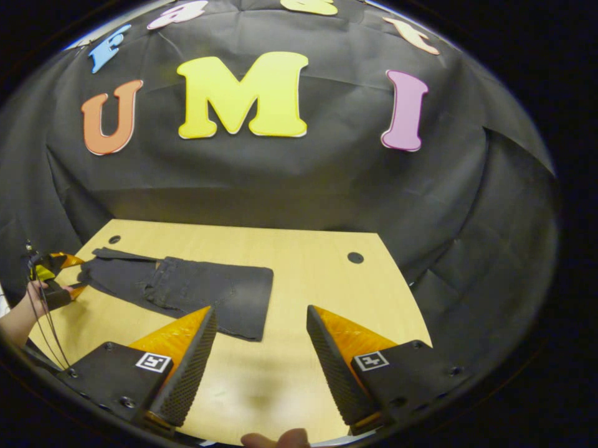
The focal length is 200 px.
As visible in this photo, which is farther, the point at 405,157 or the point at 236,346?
the point at 405,157

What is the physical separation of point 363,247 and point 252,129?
0.53m

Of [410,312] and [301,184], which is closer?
[410,312]

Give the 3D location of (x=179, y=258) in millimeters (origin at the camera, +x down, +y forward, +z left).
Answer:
(108, 470, 324)

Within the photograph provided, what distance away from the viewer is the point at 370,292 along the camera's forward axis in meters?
0.48

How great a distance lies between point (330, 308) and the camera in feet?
1.40

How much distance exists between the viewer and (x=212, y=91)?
0.38m

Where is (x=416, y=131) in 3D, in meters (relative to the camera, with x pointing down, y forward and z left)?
(-0.311, 0.471, -0.372)

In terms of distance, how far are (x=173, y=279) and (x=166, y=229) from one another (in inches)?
11.92

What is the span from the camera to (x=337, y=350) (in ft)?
0.29

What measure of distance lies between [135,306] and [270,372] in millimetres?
359

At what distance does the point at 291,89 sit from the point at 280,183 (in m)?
0.30

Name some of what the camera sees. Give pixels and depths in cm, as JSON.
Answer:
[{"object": "light wooden table", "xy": [296, 261], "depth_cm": 55.9}]

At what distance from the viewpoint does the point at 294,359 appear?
0.31 m

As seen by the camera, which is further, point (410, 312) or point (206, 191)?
point (206, 191)

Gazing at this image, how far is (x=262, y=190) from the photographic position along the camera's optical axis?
568 millimetres

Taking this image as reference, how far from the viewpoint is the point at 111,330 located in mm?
239

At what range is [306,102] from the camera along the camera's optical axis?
42.0cm
